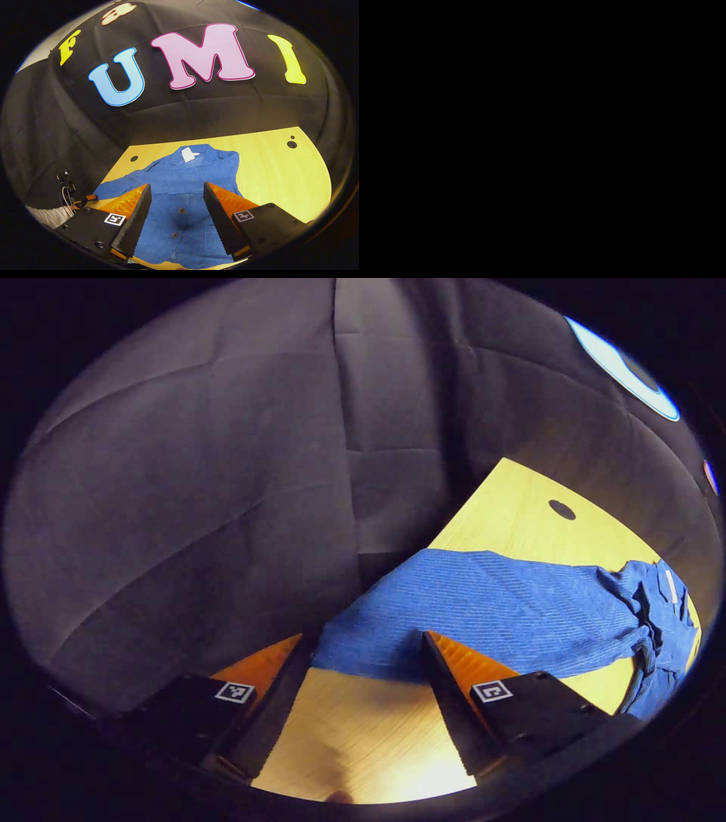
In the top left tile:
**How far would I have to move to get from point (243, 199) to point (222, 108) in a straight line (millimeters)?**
488 millimeters.

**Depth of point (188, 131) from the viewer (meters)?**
0.65 meters.

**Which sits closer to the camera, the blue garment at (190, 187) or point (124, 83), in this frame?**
The blue garment at (190, 187).

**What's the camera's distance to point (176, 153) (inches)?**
24 inches.

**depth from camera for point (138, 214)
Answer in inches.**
3 inches.

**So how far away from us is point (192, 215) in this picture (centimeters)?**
30 centimeters.

